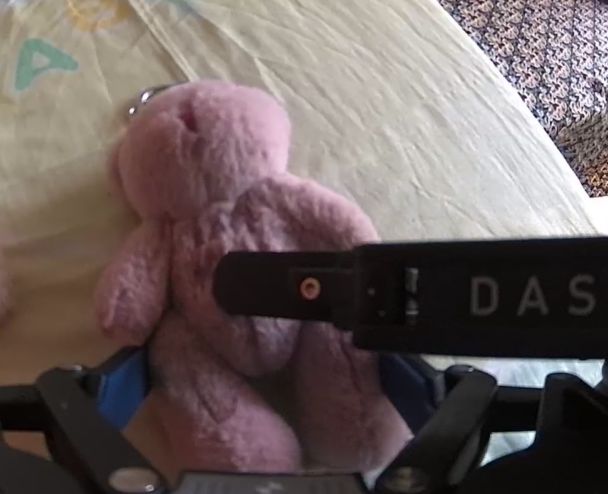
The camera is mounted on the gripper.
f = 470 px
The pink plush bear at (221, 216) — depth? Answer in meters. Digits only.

0.148

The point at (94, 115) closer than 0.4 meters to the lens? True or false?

True.

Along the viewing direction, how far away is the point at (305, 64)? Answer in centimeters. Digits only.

23.9

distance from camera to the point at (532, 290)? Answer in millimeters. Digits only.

69

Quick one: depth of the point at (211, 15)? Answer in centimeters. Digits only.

23.9

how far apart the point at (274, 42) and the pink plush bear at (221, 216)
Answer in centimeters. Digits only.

13.9

